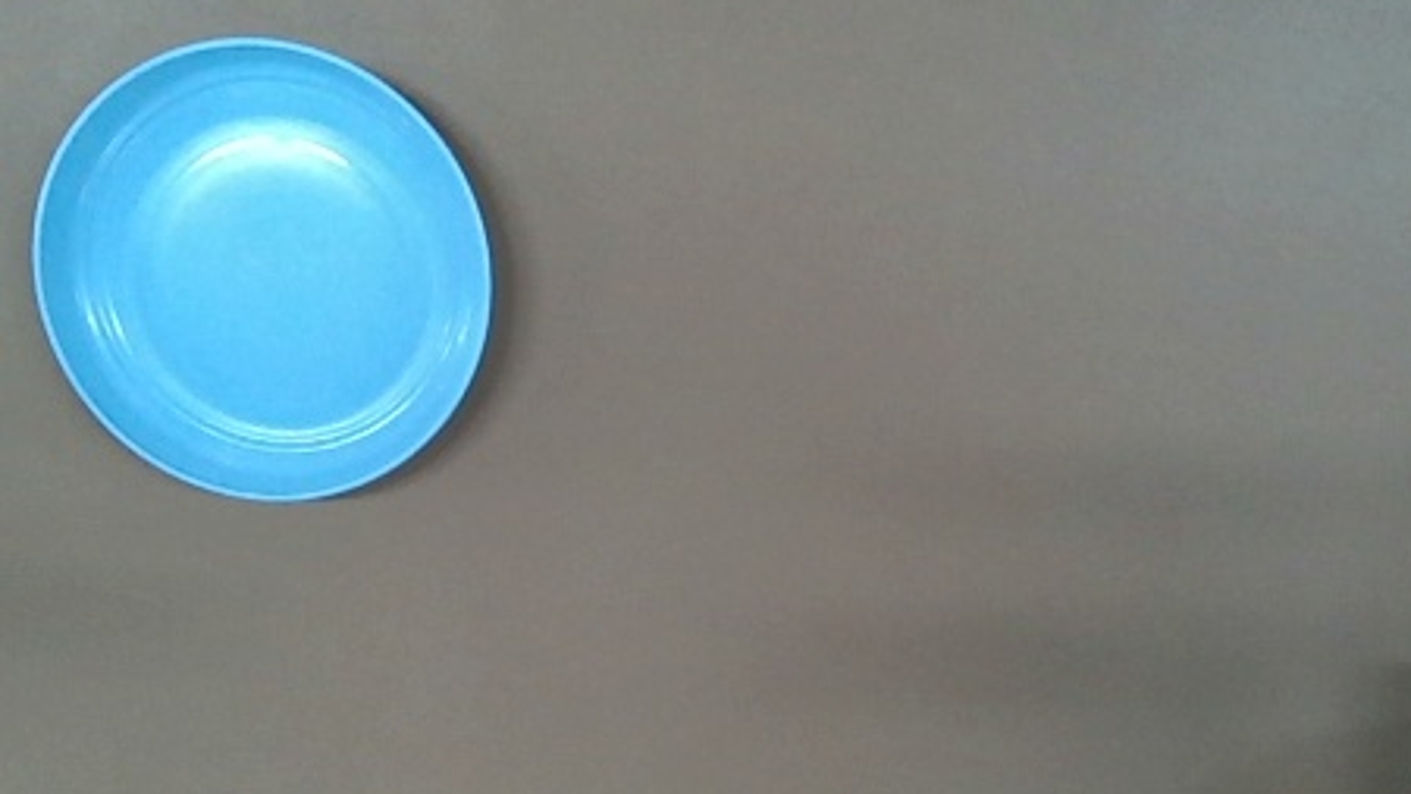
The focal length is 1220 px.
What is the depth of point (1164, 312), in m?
0.55
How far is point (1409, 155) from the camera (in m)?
0.53
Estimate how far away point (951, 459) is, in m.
0.56
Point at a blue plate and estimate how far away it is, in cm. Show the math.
Location: (268, 271)
Endpoints: (263, 39), (263, 500)
Apparent size = 500 - 39 = 461 px
Physical size ~ 19.9 cm
Depth = focal length * physical size / apparent size = 1220 * 19.9 / 461 = 52.7 cm
